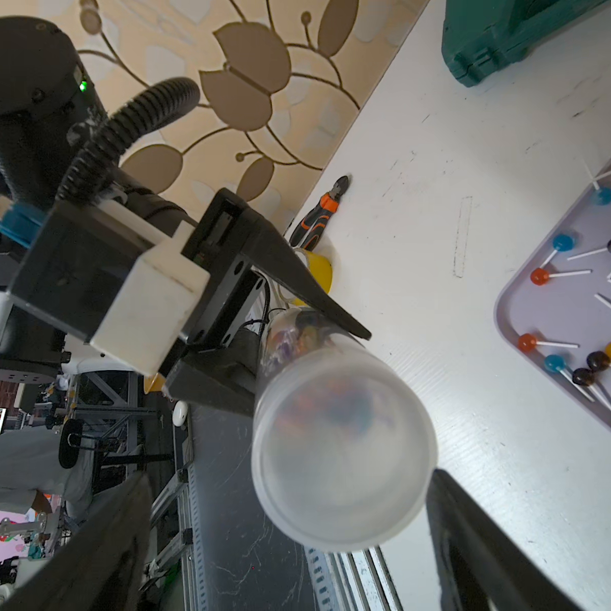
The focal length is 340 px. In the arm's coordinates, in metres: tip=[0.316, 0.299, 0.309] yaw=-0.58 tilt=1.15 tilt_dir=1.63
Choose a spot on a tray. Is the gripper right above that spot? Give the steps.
Tray: pixel (554, 310)
Going straight down, the gripper lands at: (281, 494)
Offset right in the image ≈ 0.003 m
Offset up in the image ≈ 0.113 m
Image right, in the arm's axes = (cos(yaw), sin(yaw)) = (cos(-0.58), sin(-0.58)) = (0.836, -0.548)
Image up, in the arm's axes = (-sin(yaw), cos(yaw)) = (0.548, 0.836)
Move = offset right · image right + offset up · image up = 0.003 · (0.836, -0.548) + 0.113 · (0.548, 0.836) = (0.064, 0.093) m
New position = tip + move = (0.316, 0.299) + (0.064, 0.093) = (0.380, 0.392) m
Distance to move = √(0.064² + 0.093²) = 0.113 m
Lined up (within 0.02 m)? 0.113 ≥ 0.02, so no
